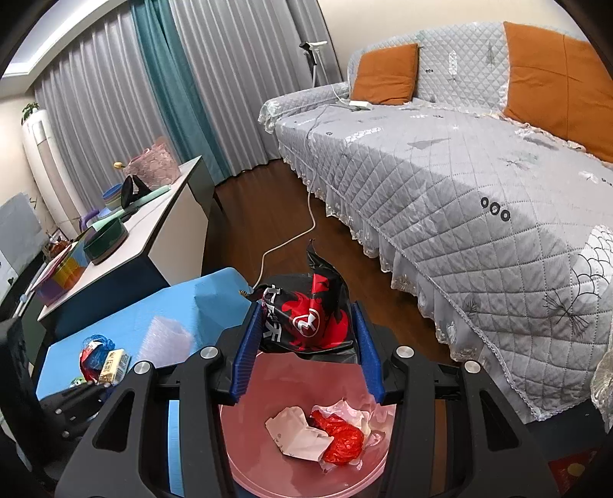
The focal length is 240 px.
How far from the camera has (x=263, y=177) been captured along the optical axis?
1840 millimetres

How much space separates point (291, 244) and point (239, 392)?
36.82 inches

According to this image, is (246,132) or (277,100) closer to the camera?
(277,100)

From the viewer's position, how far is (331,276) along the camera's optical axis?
113mm

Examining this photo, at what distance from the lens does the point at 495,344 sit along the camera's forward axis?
26.7 centimetres

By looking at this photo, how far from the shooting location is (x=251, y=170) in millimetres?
2134

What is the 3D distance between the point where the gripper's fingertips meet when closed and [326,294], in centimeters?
2.7

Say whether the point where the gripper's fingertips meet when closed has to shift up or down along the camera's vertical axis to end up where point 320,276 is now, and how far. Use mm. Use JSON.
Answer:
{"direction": "up", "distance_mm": 25}

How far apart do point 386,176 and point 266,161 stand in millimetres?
1912

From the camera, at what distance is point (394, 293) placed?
2.154 feet

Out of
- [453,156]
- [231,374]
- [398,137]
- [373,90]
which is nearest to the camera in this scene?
[231,374]

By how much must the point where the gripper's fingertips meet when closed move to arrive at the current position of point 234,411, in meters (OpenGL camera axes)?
(-0.106, -0.196, -0.143)

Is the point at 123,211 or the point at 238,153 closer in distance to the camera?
the point at 123,211

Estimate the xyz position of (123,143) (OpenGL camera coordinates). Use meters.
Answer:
(-1.714, 1.010, -1.530)

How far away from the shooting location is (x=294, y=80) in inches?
69.87

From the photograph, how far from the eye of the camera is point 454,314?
0.371 metres

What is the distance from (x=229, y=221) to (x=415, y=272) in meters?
1.162

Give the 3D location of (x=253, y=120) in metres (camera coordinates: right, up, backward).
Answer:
(-0.477, 1.187, -1.859)

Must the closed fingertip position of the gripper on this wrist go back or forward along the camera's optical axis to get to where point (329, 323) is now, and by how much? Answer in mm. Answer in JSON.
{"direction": "back", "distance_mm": 20}

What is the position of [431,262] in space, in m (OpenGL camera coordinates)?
(0.234, -0.020, -0.397)

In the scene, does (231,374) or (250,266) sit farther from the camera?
(250,266)

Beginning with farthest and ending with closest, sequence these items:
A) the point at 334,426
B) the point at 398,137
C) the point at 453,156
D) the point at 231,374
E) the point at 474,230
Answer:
the point at 398,137, the point at 334,426, the point at 453,156, the point at 474,230, the point at 231,374

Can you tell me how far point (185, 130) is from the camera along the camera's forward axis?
5.471ft

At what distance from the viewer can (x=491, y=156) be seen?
0.285 m

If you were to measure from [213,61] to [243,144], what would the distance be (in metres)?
0.894

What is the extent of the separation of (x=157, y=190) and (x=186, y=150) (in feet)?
4.460

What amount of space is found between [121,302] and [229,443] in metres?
0.404
